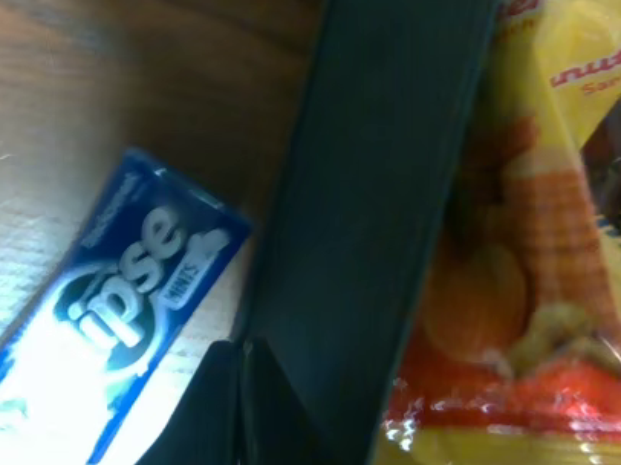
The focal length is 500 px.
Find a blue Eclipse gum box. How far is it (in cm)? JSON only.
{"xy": [60, 380], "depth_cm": 12.0}
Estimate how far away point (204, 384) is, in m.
0.075
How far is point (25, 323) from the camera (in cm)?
11.8
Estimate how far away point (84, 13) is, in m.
0.137
